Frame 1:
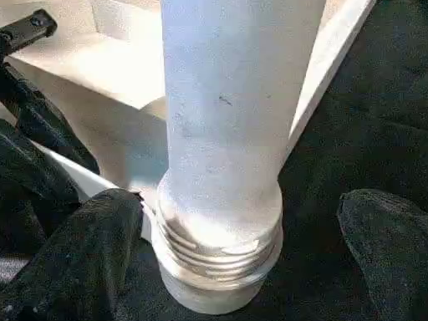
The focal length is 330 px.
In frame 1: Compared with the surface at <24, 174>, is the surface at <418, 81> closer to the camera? Nope
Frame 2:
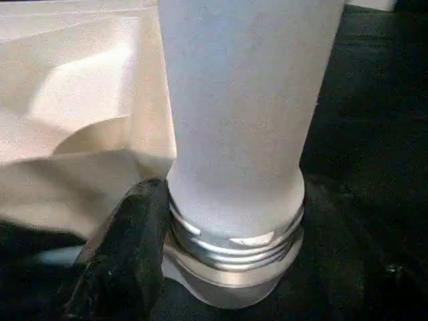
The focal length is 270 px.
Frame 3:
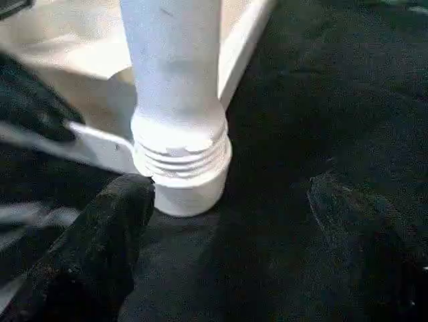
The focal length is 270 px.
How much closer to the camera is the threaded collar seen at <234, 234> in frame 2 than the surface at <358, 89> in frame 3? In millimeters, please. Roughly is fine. 197 mm
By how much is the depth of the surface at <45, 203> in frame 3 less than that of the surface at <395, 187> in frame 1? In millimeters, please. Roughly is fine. 45 mm
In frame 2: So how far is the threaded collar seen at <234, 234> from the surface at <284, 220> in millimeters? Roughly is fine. 18 mm
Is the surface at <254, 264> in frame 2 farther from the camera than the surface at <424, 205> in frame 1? Nope
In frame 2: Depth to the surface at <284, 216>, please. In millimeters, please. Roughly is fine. 92 mm
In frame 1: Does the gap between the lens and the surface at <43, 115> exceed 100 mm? Yep
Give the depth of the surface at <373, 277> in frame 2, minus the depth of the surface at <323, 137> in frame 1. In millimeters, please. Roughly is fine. -211 mm
